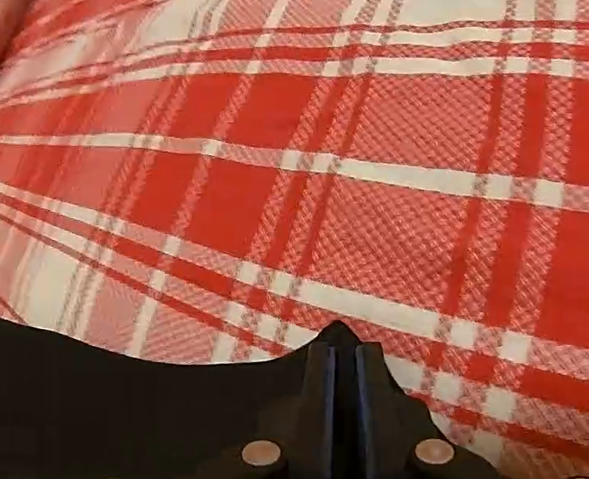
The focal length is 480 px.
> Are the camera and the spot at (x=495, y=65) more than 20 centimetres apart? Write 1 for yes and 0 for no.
0
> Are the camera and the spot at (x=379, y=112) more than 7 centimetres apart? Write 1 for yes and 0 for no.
1
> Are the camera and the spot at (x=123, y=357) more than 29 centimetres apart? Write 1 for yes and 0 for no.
0
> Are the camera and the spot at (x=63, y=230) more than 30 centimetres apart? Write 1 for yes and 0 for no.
0
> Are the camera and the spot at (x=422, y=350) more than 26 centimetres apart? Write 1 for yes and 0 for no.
0
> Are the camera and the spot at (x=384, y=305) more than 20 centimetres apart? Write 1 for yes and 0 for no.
0
